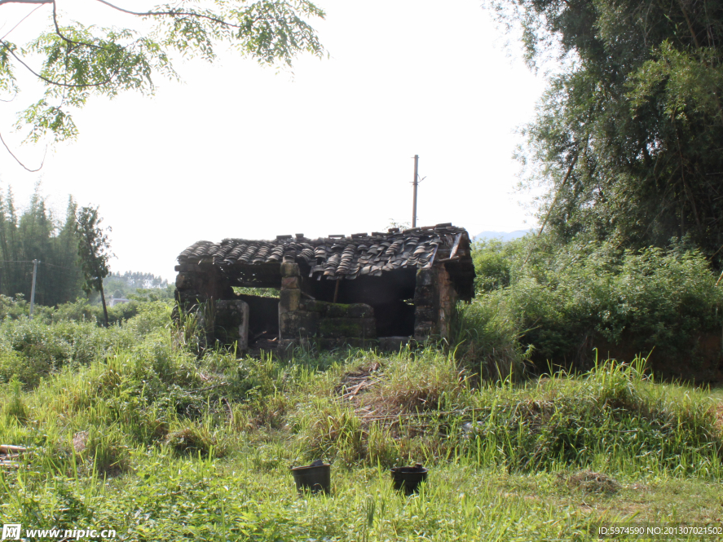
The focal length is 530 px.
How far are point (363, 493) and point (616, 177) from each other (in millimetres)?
13264

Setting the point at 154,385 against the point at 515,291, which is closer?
the point at 154,385

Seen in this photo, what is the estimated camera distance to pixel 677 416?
6366 mm

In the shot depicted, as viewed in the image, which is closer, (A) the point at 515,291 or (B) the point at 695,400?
(B) the point at 695,400

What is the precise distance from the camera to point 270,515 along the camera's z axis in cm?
361

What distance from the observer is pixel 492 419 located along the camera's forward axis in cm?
654

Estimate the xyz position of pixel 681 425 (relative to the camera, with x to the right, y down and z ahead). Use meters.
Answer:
(3.79, 1.83, 6.27)

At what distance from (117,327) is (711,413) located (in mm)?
13394

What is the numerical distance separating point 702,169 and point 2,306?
31963mm

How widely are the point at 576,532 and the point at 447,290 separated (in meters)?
6.97

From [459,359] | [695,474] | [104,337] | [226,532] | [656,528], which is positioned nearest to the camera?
[226,532]

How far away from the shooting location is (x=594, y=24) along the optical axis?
1349 cm

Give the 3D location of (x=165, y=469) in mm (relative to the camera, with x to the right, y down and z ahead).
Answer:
(-1863, 1879, 5007)

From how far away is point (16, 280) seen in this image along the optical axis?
31862mm

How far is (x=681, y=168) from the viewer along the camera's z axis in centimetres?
1313

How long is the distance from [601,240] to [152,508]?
1522cm

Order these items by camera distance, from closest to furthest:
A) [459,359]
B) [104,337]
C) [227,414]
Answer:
[227,414] → [459,359] → [104,337]

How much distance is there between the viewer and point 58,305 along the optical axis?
31527mm

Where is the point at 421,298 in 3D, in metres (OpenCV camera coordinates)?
(1.13, 0.52, 9.85)

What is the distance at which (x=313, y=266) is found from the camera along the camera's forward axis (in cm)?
1105

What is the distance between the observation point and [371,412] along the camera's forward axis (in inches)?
279

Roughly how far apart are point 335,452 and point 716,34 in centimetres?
1222

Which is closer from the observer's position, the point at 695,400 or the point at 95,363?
the point at 695,400
